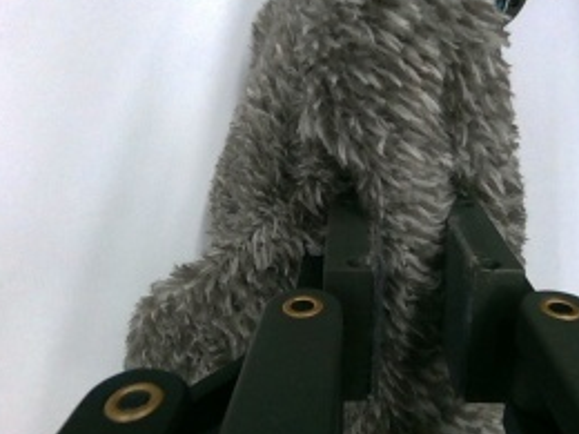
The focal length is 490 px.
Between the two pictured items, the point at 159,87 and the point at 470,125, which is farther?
the point at 159,87

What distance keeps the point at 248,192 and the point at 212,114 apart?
103 millimetres

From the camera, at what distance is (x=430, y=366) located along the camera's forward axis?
3.48 inches

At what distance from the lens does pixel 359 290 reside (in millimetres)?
75

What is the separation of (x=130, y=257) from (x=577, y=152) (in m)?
0.19

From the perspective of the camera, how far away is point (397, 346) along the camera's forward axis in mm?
89

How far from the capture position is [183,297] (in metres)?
0.12

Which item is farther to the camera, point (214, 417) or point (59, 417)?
point (59, 417)

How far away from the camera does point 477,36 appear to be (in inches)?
3.50

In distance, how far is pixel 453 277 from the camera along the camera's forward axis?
8.2 centimetres

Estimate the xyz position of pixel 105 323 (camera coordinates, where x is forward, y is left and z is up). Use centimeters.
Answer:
(18.7, 6.5, -3.8)

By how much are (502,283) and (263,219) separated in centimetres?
5.7

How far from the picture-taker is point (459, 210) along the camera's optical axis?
0.294 feet

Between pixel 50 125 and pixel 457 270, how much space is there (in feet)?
0.62

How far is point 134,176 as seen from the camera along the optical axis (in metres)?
0.20

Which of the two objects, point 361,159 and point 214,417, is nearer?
point 214,417

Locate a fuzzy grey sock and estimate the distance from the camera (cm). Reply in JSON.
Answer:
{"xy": [388, 119], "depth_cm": 9.0}

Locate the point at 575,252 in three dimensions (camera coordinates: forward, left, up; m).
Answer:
(0.184, -0.117, -0.015)
